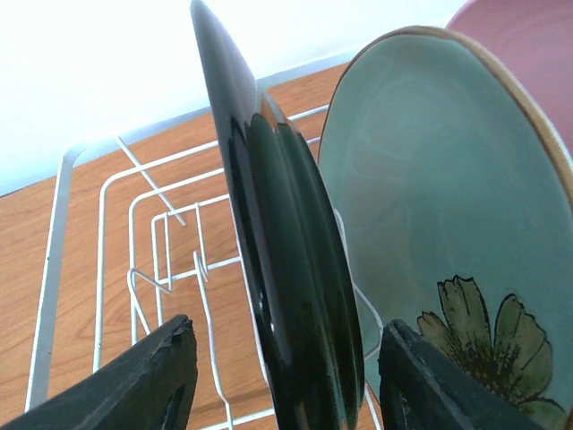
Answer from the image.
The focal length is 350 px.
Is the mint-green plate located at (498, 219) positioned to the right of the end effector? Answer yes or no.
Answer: Yes.
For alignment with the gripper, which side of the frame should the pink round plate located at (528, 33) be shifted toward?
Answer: Left.
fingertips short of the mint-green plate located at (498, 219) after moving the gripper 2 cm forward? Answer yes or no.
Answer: Yes.
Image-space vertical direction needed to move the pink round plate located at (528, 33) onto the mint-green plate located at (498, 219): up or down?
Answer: Down.
